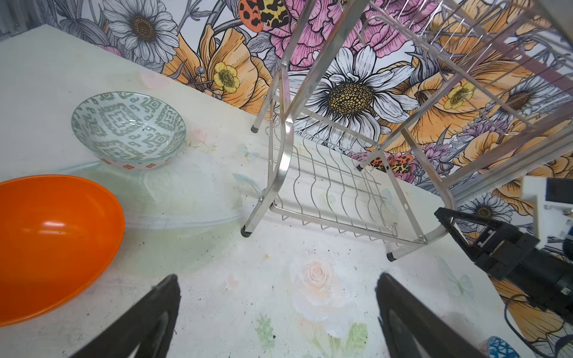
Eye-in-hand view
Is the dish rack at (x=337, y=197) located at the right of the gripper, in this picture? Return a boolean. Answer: true
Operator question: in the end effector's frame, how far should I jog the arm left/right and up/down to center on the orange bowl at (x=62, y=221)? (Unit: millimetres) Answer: It's 209 millimetres left and 41 millimetres down.
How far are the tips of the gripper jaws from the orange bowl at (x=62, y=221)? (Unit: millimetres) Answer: The gap is 234 millimetres.
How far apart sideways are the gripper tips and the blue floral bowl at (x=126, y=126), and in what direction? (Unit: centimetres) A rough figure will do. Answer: Just about 22 centimetres left.
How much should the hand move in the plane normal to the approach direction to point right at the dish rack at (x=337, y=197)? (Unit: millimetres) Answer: You'd move 135 millimetres right and 159 millimetres down.
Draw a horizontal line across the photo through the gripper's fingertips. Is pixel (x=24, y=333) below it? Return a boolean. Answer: True.
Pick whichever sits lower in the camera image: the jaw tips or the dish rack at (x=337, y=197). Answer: In the camera image, the jaw tips appear lower than the dish rack at (x=337, y=197).
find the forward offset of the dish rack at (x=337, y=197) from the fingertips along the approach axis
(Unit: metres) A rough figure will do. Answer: Roughly 0.32 metres.
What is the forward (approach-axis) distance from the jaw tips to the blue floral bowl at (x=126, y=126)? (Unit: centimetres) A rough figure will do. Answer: 23 centimetres along the approach axis.
